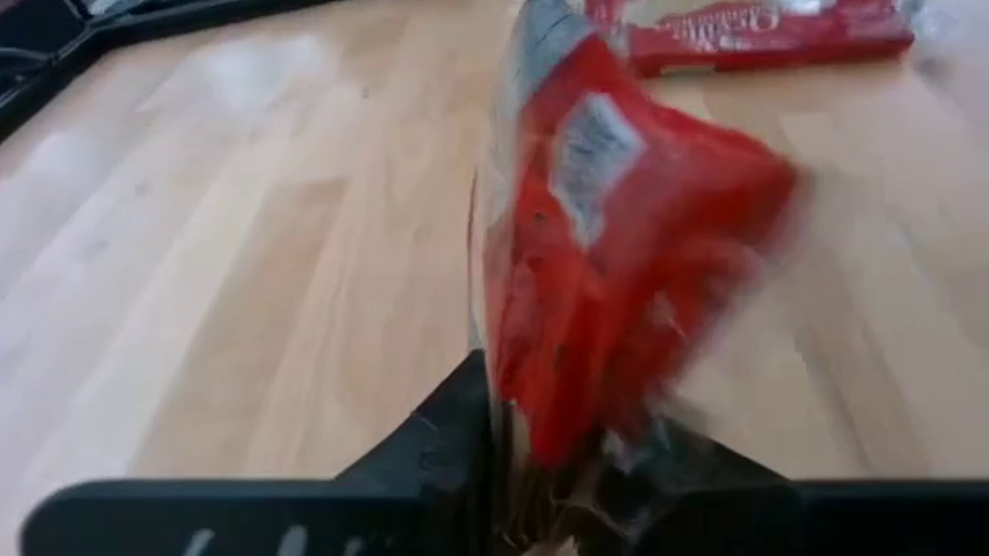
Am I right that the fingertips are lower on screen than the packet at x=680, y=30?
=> yes
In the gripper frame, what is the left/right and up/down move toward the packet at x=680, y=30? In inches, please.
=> 4.2 in right and 3.6 in up
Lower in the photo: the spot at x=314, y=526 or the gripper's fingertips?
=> the spot at x=314, y=526
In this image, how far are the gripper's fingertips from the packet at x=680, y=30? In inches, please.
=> 10.5 in
